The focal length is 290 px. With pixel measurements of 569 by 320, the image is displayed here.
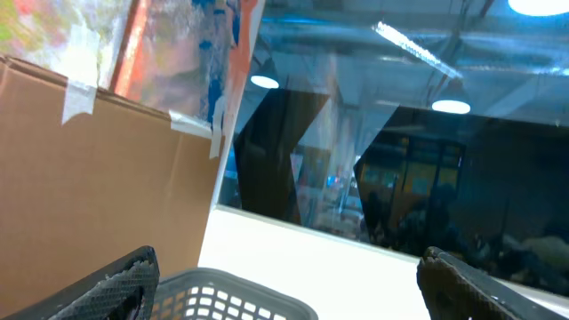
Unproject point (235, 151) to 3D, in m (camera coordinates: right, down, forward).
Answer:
(-0.176, -0.030, 0.983)

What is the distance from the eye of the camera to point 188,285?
24.40 inches

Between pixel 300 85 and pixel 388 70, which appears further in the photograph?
pixel 300 85

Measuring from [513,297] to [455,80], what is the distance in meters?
0.911

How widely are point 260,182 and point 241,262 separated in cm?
26.0

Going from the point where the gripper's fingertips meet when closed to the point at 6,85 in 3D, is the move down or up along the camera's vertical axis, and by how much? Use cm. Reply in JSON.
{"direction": "up", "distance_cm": 13.6}

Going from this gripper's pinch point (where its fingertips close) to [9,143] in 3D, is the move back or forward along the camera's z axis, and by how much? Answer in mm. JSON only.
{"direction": "forward", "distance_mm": 312}

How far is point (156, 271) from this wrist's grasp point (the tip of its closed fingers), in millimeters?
44

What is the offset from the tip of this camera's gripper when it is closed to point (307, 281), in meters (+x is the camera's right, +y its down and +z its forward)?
(0.061, 0.323, 0.754)

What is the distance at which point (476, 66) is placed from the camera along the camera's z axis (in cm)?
80.8

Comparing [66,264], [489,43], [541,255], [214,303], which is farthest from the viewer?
[489,43]

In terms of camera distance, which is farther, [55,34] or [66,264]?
[66,264]

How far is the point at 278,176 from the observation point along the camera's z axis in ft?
3.073

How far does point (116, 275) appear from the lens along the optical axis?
0.073 meters

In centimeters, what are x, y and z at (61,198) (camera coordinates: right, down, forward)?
(-38.5, 6.5, 48.9)

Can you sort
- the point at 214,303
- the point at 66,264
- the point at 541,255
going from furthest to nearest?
the point at 541,255 → the point at 214,303 → the point at 66,264

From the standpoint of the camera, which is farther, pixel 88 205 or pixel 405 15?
pixel 405 15

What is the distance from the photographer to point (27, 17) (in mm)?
405

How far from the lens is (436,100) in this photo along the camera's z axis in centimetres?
83.0

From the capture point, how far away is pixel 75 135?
19.31 inches

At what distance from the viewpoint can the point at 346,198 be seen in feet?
2.873

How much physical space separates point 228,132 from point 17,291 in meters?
0.624

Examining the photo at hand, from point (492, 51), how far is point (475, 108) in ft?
0.544

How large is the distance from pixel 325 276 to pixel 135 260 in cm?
83.2

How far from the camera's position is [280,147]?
0.942m

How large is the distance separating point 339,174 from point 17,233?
2.400 ft

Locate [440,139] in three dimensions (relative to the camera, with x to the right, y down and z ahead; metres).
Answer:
(0.440, -0.061, 0.823)
